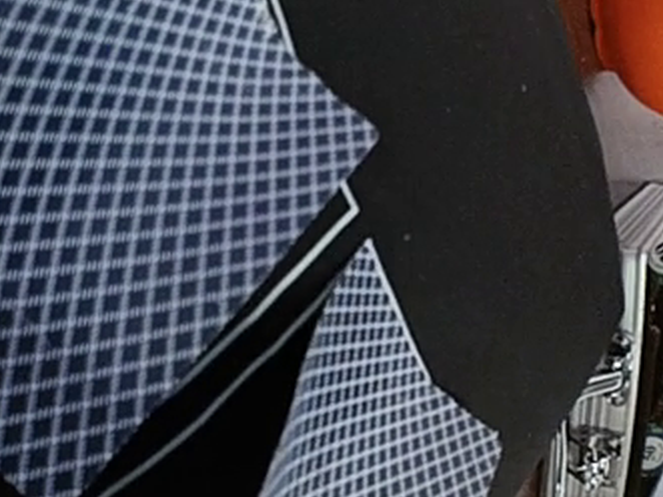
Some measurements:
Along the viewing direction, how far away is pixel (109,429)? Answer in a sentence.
That's 82 mm.
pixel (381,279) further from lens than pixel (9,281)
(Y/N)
Y
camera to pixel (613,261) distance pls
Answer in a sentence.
The depth is 235 mm.
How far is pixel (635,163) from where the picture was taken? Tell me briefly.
402 mm.
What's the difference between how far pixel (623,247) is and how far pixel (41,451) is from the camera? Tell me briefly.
206 mm farther.
